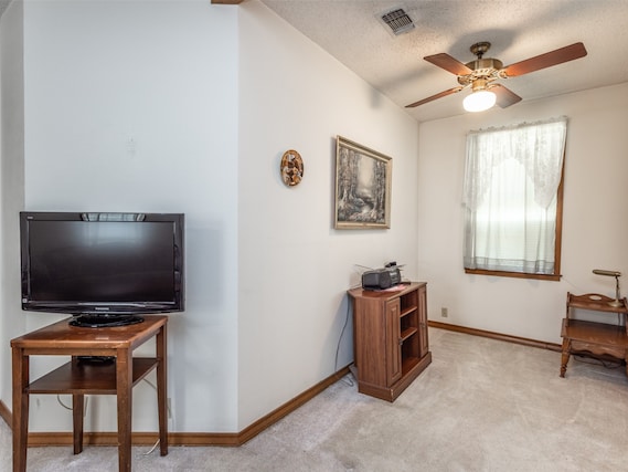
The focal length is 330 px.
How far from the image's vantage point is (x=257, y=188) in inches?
80.5

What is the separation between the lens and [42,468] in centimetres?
172

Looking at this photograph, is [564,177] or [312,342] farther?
[564,177]

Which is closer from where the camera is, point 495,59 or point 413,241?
point 495,59

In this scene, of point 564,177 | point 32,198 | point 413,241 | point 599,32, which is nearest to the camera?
point 32,198

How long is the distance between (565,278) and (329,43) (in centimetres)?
326

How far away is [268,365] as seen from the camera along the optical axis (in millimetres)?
2148

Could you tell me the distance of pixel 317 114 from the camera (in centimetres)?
253

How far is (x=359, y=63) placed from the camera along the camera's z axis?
2792 millimetres

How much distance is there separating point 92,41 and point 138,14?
0.98 ft

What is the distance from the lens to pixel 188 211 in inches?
74.8

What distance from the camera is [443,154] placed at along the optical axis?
416 centimetres

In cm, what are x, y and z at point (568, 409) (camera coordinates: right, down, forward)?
(183, 124, 237)

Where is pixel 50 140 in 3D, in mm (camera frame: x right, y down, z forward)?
(-1490, -536, 1840)

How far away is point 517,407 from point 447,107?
10.00 ft

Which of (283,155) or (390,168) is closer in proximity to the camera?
(283,155)

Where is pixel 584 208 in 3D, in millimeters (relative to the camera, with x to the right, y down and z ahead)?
(2714, -278, 3321)

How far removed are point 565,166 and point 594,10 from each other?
1707 millimetres

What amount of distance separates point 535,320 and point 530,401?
141cm

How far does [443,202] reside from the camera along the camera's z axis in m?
4.17

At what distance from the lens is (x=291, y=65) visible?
2.30m

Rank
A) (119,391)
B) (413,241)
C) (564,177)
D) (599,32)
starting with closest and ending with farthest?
(119,391)
(599,32)
(564,177)
(413,241)

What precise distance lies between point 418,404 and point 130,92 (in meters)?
2.80
